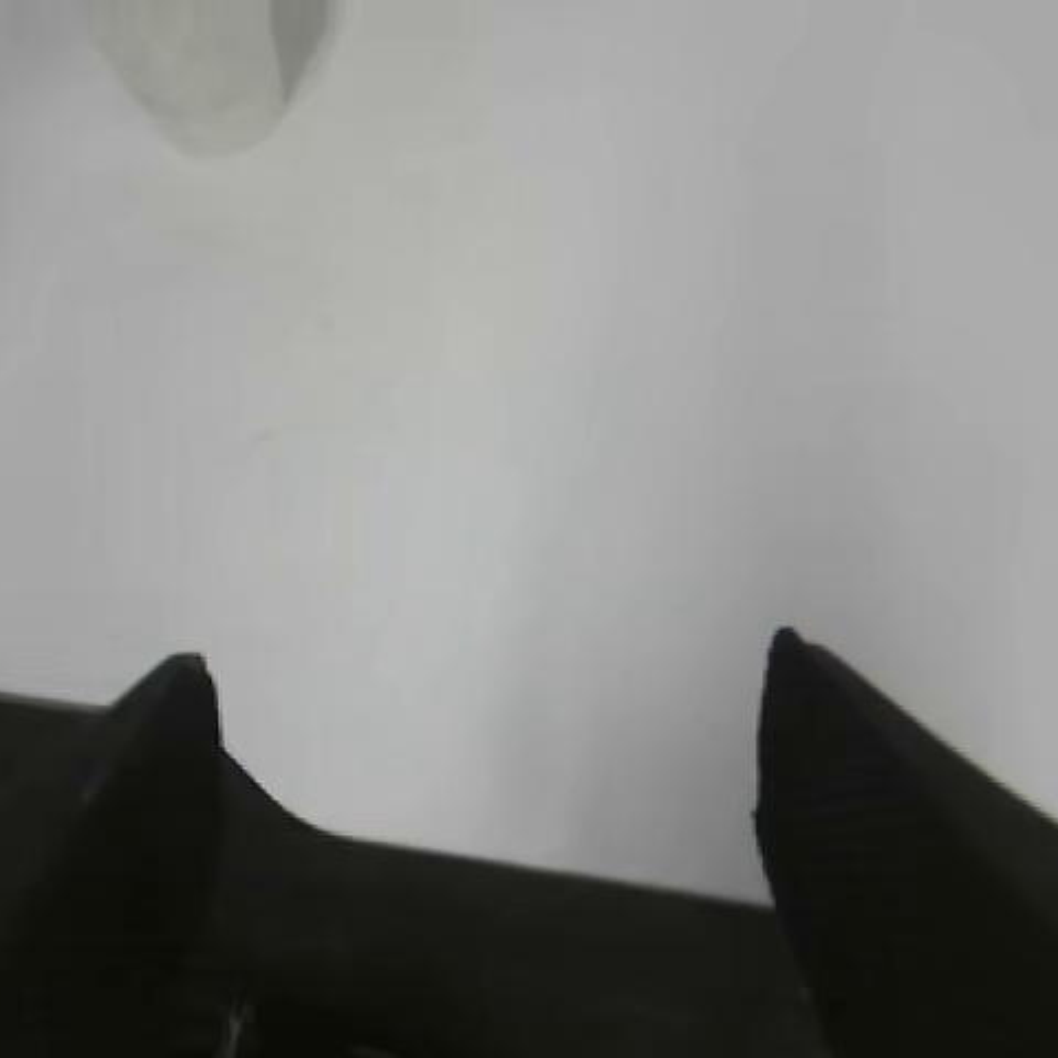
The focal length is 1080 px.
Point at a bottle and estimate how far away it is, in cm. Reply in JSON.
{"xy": [197, 60], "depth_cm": 38.2}
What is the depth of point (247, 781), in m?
0.321
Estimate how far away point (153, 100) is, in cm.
40.1
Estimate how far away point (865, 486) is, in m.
0.347
